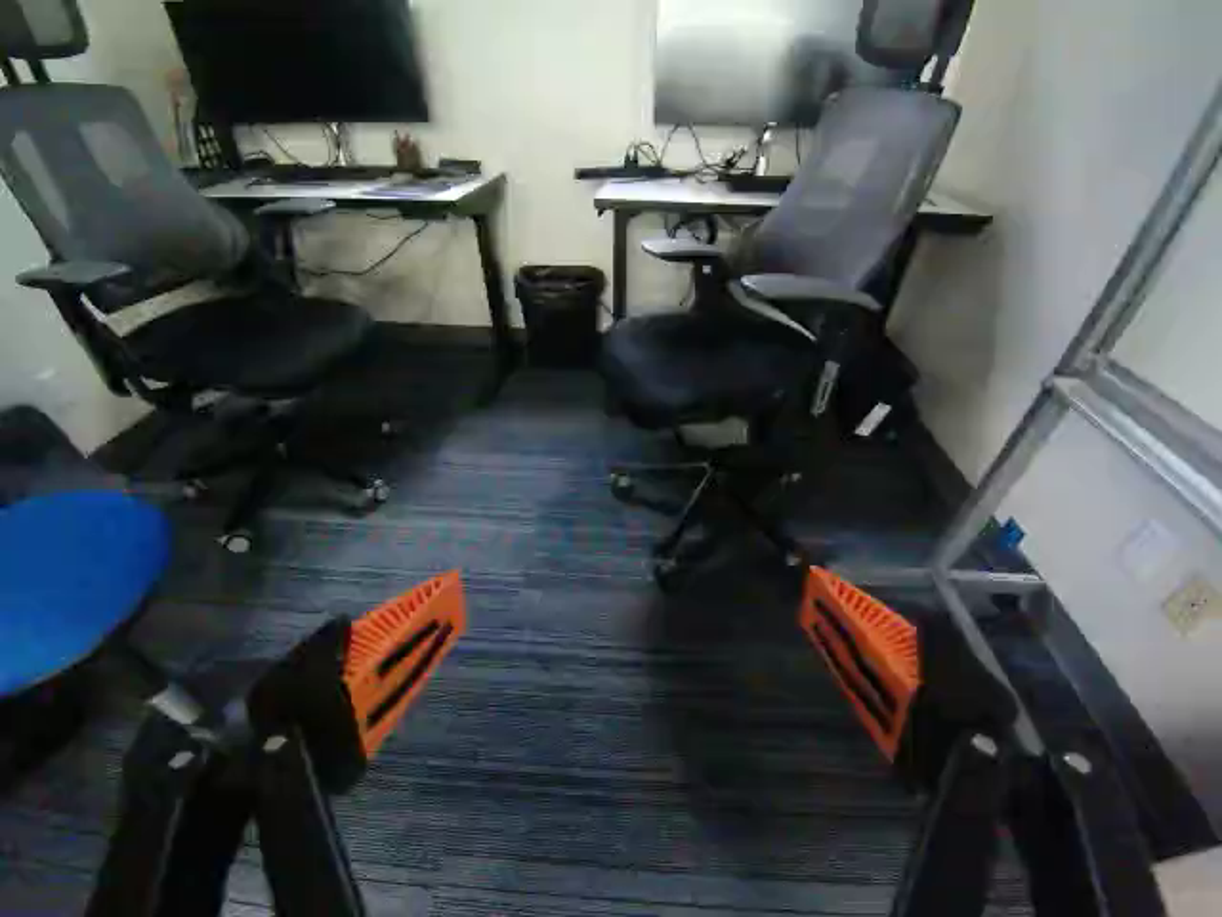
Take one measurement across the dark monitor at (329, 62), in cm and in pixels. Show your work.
Actual span ≈ 79.9 cm
Edges: (186, 62), (419, 62)
Span in pixels = 419 − 186 = 233 px
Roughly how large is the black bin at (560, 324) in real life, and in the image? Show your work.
Actual span ≈ 43.9 cm
Edges: (560, 266), (560, 367)
Span in pixels = 367 − 266 = 101 px
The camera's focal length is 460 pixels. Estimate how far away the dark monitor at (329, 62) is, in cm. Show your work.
Depth = focal length × actual span ÷ span in pixels = 460 × 79.9 ÷ 233 = 157.7 cm
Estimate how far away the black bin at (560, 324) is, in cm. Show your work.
Depth = focal length × actual span ÷ span in pixels = 460 × 43.9 ÷ 101 = 199.9 cm
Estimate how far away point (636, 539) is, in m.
1.34
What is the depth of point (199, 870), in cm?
9.0
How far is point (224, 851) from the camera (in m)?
0.10
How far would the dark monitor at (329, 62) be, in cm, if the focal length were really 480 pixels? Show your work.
Depth = focal length × actual span ÷ span in pixels = 480 × 79.9 ÷ 233 = 164.6 cm
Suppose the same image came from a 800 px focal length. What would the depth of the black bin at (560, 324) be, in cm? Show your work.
Depth = focal length × actual span ÷ span in pixels = 800 × 43.9 ÷ 101 = 347.7 cm
